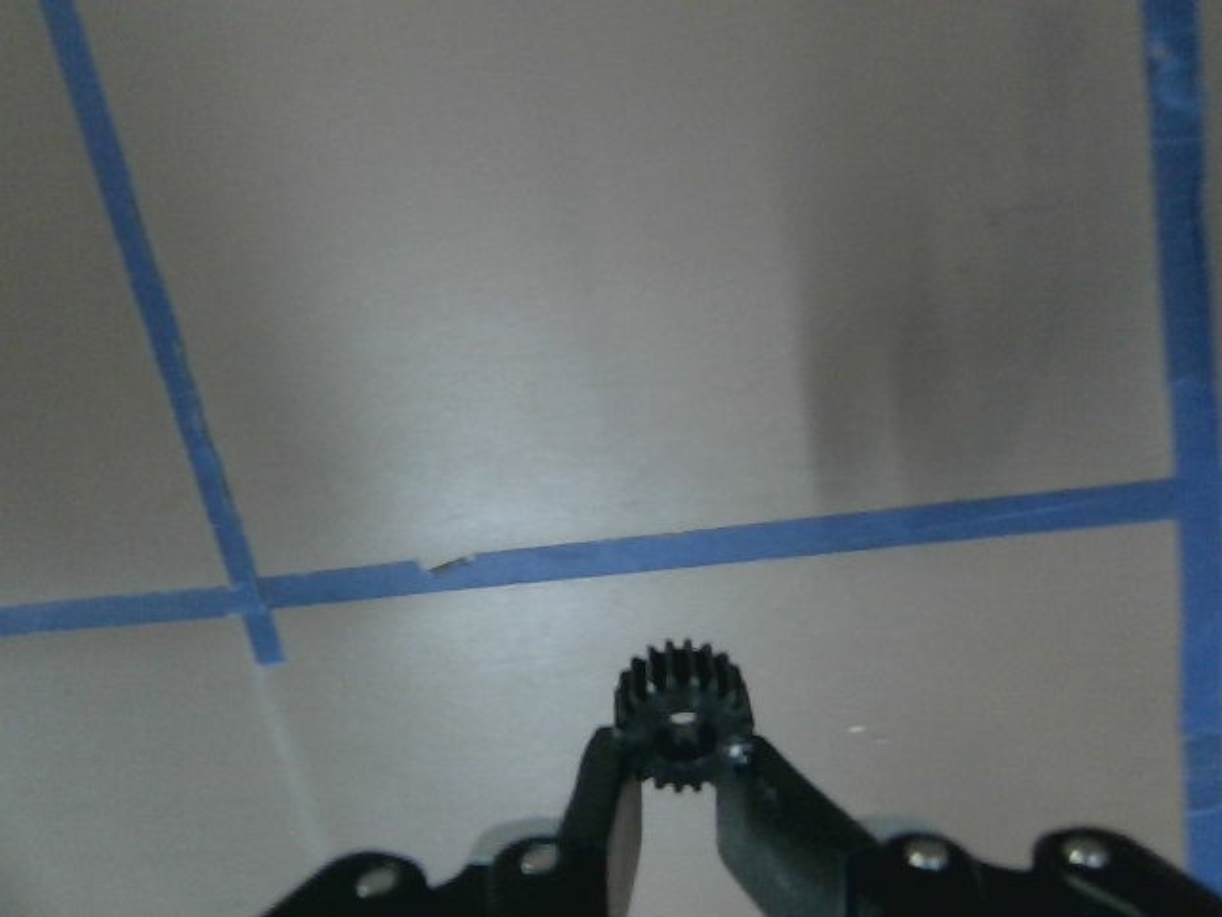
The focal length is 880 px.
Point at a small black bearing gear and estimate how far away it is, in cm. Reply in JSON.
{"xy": [680, 698], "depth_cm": 14.7}
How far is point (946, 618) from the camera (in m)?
0.22
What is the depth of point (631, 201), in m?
0.20
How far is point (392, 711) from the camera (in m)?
0.26
